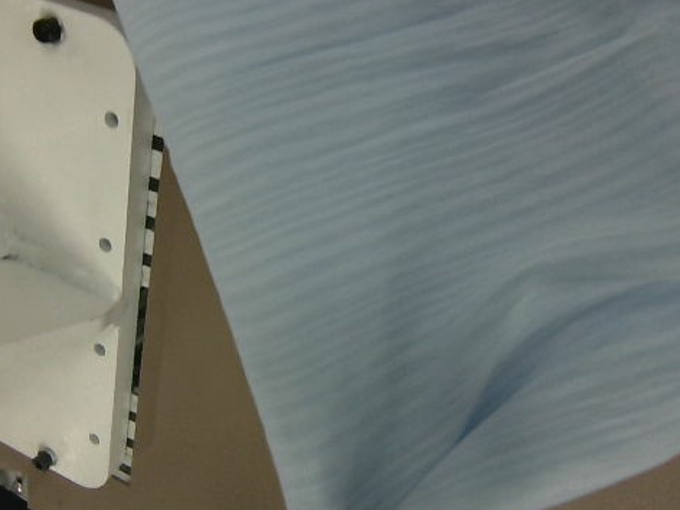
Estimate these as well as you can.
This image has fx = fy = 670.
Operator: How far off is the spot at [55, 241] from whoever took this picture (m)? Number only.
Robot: 0.329
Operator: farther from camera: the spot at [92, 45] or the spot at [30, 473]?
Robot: spot at [30, 473]
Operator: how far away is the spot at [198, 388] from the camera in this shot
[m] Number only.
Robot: 0.335
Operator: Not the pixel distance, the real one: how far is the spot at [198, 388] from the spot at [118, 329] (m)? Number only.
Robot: 0.049
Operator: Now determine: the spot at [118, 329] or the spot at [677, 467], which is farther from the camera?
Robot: spot at [118, 329]
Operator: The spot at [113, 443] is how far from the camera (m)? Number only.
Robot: 0.367
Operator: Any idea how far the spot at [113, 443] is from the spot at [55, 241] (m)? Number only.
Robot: 0.118
